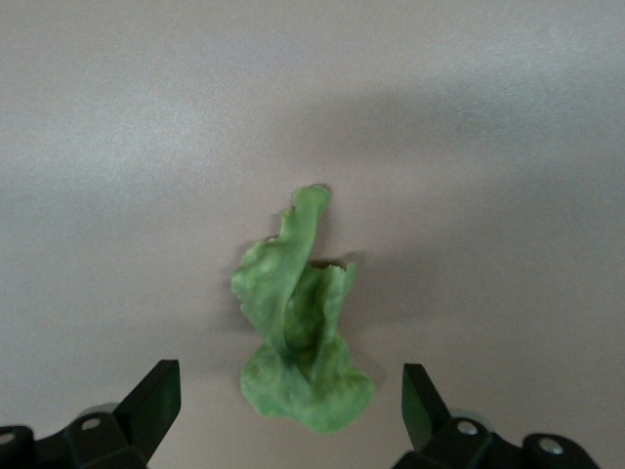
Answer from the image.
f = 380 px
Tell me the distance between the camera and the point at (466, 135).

183 mm

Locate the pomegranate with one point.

no pomegranate in view

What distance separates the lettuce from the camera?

185 mm

